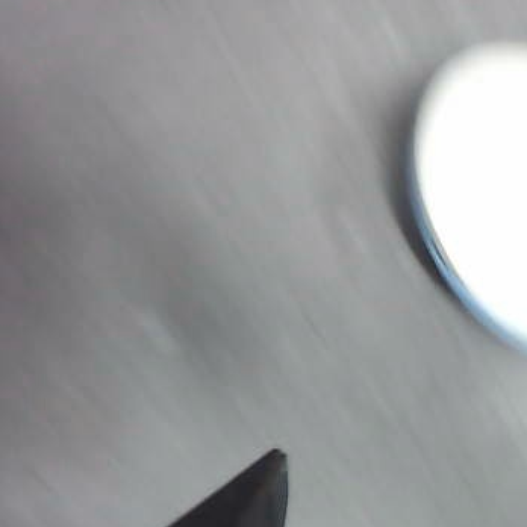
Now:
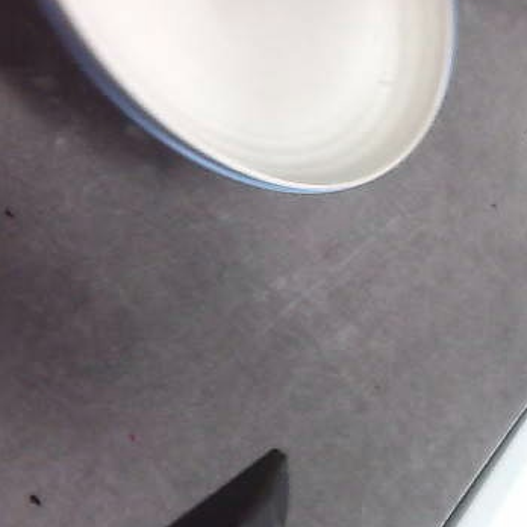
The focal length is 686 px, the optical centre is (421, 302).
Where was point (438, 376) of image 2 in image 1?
out of view
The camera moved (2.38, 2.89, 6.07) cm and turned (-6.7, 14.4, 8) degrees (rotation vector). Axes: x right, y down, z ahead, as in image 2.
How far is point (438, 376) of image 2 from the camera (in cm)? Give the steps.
In image 1: out of view, so can't triangulate
Estimated depth: about 40.2 cm
